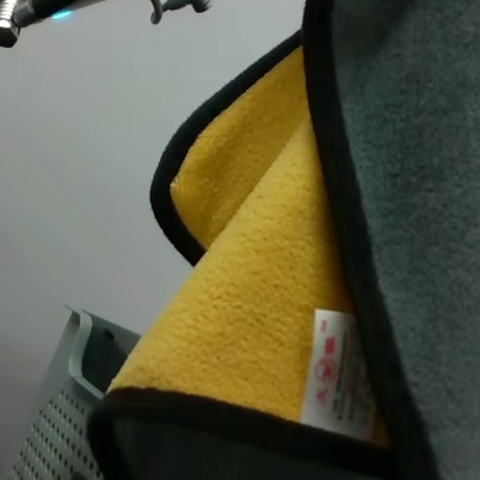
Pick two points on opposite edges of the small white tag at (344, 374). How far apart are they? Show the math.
Physical size ≈ 2.7 cm
Edges: (336, 432), (353, 316)
Size in pixels = sqrt((353 - 336)^2 + (432 - 316)^2) = 117 px
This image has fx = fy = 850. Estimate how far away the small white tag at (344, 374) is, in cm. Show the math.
Depth = focal length * physical size / size in pixels = 850 * 2.7 / 117 = 19.6 cm
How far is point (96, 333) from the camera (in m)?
0.56
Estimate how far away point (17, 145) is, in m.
0.72
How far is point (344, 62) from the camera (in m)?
0.22
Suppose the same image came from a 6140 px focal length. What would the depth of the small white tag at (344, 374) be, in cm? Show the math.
Depth = focal length * physical size / size in pixels = 6140 * 2.7 / 117 = 141.7 cm
